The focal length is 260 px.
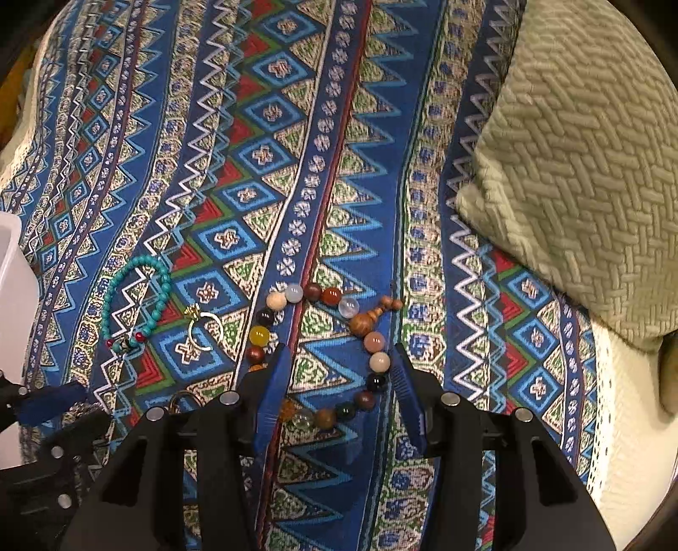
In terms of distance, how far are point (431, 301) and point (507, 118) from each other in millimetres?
125

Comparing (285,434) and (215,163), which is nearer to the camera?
(285,434)

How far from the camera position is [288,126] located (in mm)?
160

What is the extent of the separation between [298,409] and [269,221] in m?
0.108

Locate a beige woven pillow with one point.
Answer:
(571, 178)

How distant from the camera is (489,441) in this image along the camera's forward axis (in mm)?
61

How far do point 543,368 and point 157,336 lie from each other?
23.0cm

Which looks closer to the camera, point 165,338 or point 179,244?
point 165,338

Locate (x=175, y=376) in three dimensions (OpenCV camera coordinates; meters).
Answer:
(-0.082, 0.048, 0.107)

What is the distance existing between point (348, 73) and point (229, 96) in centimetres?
8.8

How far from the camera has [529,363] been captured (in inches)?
4.81

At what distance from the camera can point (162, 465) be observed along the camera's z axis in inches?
1.73

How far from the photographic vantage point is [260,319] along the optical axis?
0.121 m

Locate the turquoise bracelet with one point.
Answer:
(135, 301)

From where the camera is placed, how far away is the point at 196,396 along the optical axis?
4.10 inches

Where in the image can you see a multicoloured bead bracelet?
(373, 339)

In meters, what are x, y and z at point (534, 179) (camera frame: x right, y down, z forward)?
(0.124, -0.065, 0.119)

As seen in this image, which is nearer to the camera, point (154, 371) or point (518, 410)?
point (518, 410)

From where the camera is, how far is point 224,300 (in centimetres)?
12.8

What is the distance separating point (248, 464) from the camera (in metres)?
0.093
